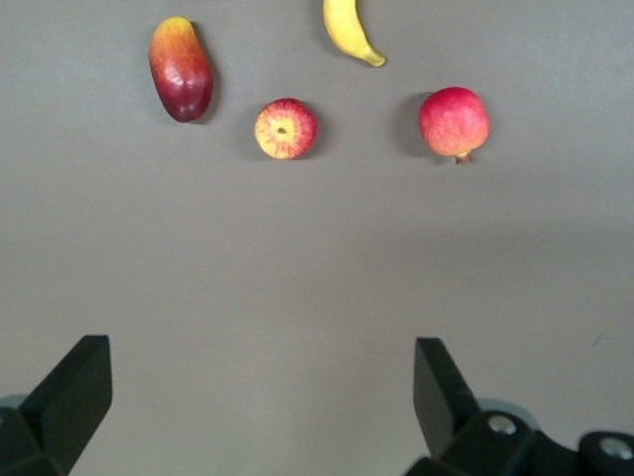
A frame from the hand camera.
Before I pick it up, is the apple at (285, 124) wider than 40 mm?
yes

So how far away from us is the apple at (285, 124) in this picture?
575 mm

